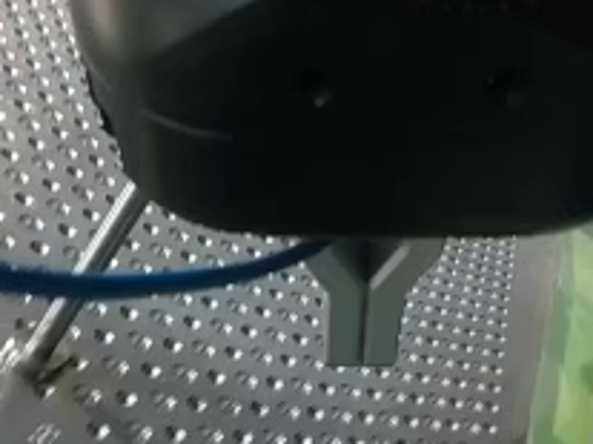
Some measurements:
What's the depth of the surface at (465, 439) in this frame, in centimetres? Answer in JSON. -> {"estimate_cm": 38}
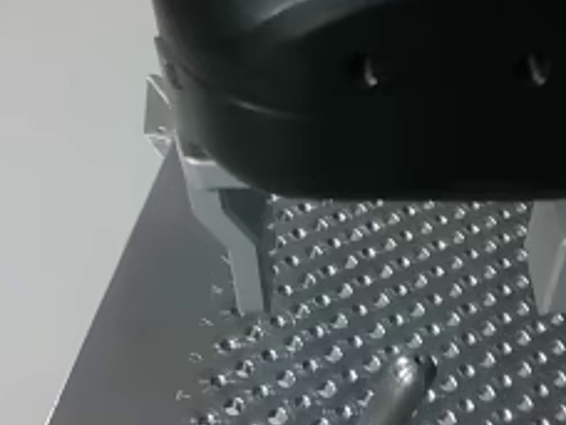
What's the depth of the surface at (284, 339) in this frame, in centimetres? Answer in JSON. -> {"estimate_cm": 37}
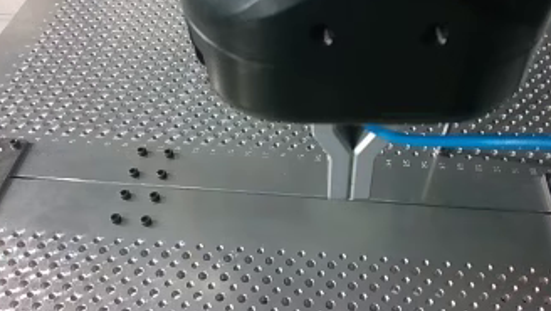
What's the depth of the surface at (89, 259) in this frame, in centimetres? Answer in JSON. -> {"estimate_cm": 50}
